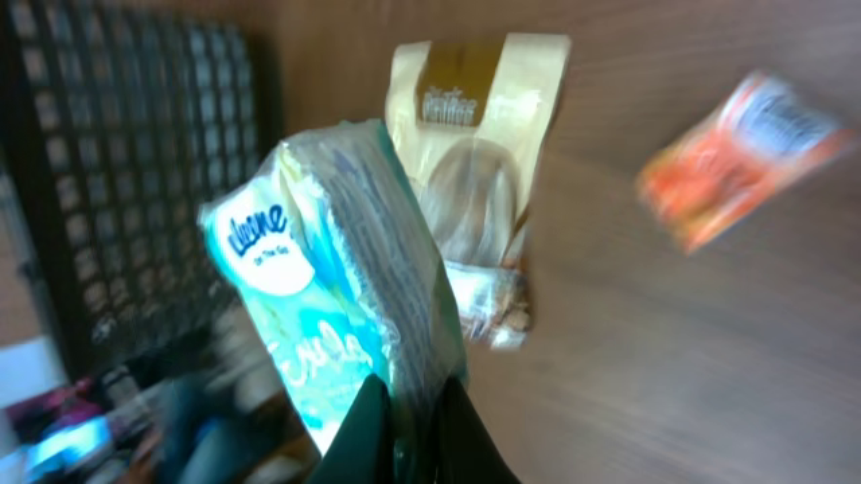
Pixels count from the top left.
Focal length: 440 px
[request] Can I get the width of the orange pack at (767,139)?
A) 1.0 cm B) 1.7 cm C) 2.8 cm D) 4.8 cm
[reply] D
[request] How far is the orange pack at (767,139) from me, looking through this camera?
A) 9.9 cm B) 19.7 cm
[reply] B
